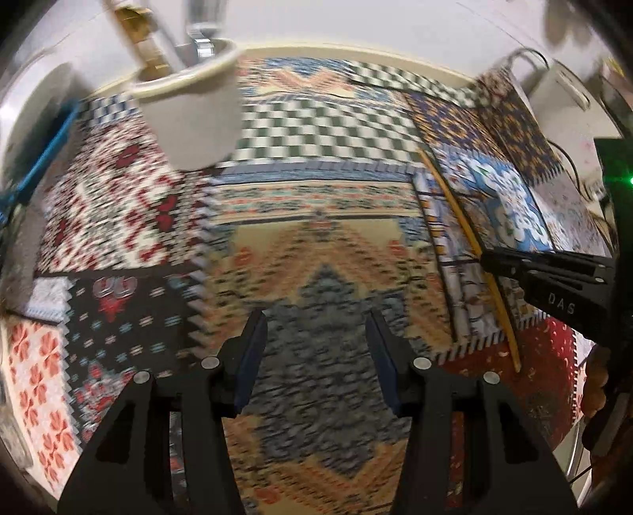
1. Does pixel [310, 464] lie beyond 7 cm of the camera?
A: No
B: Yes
B
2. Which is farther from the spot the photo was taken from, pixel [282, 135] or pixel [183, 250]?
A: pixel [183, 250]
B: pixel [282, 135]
B
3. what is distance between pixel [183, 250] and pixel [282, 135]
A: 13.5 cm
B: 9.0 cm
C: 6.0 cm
A
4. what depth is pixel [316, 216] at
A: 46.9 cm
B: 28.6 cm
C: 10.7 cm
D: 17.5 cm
D
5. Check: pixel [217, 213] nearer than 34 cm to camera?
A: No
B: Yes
B
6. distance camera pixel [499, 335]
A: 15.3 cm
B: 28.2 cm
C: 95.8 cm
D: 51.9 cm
A
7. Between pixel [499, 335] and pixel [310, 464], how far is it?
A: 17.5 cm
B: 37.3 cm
A
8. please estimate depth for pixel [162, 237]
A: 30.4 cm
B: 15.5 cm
B
